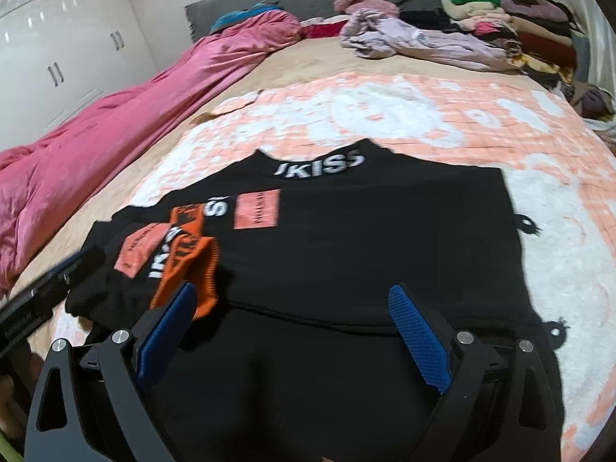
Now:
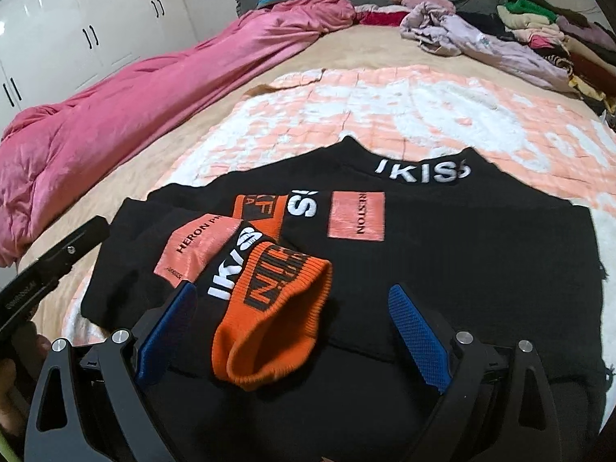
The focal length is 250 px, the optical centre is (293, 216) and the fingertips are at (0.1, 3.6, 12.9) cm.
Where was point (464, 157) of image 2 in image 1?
[354, 148]
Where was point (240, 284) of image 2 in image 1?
[167, 265]
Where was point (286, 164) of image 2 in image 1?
[210, 179]
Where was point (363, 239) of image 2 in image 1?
[259, 227]
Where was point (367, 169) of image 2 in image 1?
[268, 173]
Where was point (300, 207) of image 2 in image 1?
[213, 209]
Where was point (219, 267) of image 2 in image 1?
[155, 257]
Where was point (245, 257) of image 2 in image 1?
[170, 246]
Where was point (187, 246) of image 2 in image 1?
[135, 245]
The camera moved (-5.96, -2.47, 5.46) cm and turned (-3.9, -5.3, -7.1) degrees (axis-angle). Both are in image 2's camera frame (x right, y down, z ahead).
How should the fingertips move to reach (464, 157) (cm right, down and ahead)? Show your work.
In image 1: (354, 148)
Lens distortion: too large to triangulate
Estimated depth ≈ 19.0 cm
Right of the camera ≈ 16.2 cm
Down from the camera ≈ -5.6 cm
From the fingertips = (right, down, depth) − fingertips = (16.2, -5.6, 19.0) − (0.1, 3.6, 12.9) = (16.1, -9.2, 6.1) cm
Between the fingers? no
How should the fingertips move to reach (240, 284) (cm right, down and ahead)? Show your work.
In image 1: (167, 265)
Lens distortion: significant, but it mostly cancels in the depth
With the camera's turn undone = (167, 265) rotated by (3.9, 5.3, 7.1) degrees = (192, 232)
Parallax in y = 232 − 284 = -52 px
Pixels from centre = 232 − 216 = 16 px
Depth = (focal length × move down − pixels from centre × move ahead) ÷ parallax = (250 × (-2.47) − 16 × 5.46) ÷ (-52) = (-617.5 − 87.36) ÷ (-52) = -704.86 ÷ (-52) = 13.6 cm
Right of the camera ≈ -3.0 cm
Down from the camera ≈ 3.9 cm
From the fingertips = (right, down, depth) − fingertips = (-3.0, 3.9, 13.6) − (0.1, 3.6, 12.9) = (-3.1, 0.3, 0.7) cm
Between the fingers? maybe
